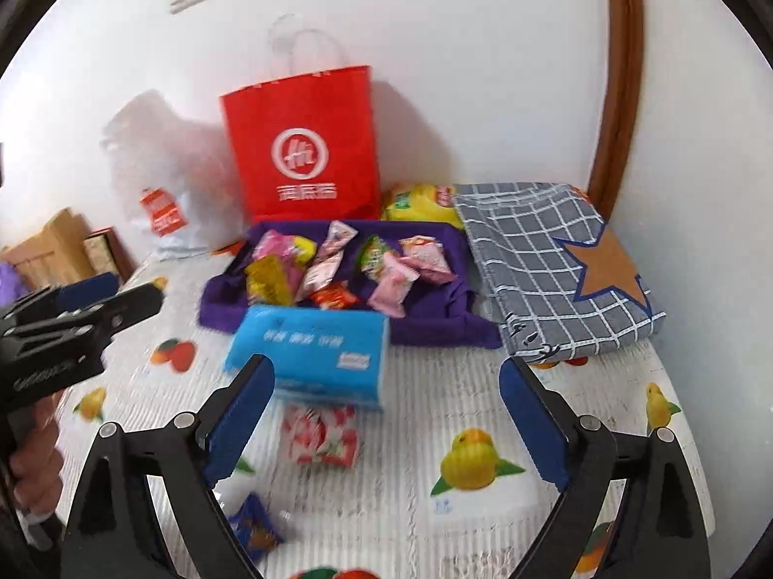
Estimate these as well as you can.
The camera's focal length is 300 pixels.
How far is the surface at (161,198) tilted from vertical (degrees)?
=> 11°.
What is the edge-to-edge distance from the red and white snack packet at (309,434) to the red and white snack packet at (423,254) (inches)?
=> 6.7 in.
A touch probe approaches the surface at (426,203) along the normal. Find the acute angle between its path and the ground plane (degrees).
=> 71°.
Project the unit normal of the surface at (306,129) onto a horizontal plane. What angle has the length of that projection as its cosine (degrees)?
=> 4°.
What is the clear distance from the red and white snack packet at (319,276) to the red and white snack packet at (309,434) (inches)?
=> 5.9 in.
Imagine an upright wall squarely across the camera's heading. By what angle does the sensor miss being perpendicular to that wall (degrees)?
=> 48°.
